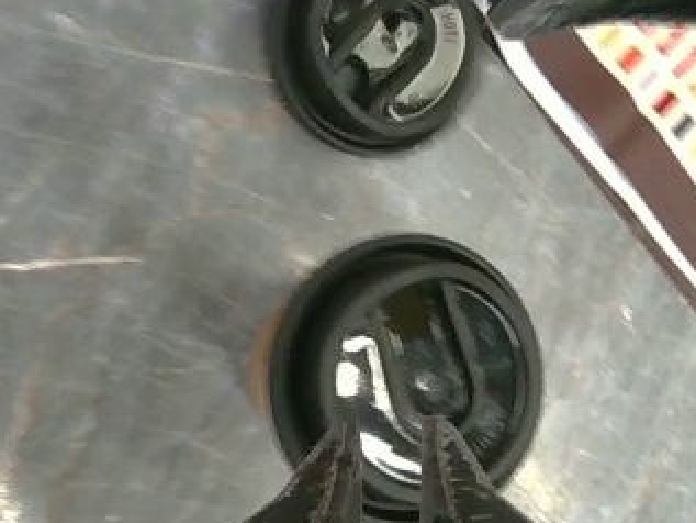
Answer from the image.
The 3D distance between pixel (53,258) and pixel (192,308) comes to 0.053 m.
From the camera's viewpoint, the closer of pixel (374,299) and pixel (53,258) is pixel (374,299).
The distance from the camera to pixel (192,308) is 0.334 m.
